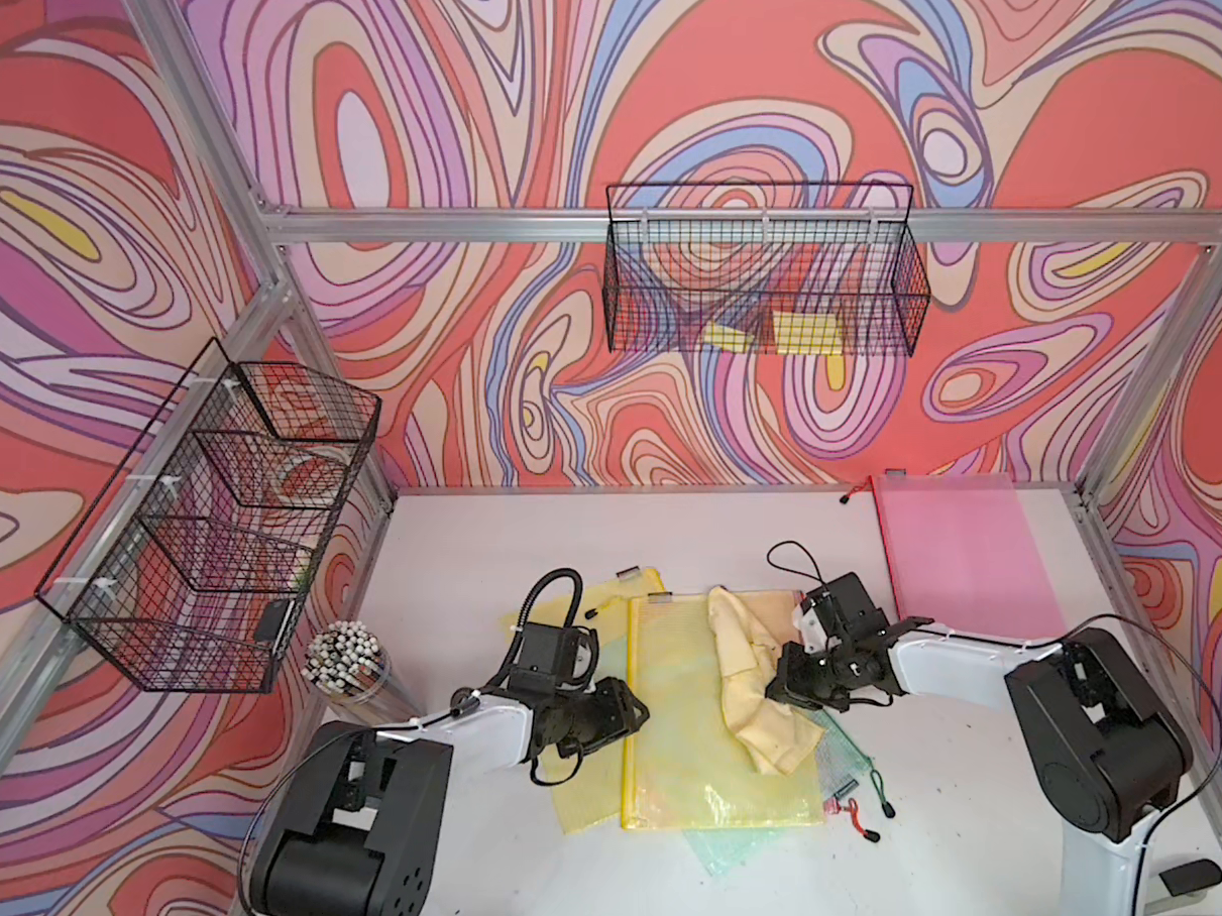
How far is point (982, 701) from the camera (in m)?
0.63
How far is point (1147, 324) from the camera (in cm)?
104.7
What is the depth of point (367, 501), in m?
1.23
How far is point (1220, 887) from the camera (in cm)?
79.3
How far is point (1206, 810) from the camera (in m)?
0.91
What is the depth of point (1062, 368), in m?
1.10
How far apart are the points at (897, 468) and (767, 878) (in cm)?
70.0
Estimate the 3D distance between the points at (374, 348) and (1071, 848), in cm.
104.7
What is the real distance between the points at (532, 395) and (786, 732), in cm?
63.0
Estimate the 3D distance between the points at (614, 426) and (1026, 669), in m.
0.79
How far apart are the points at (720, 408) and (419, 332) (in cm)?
45.0
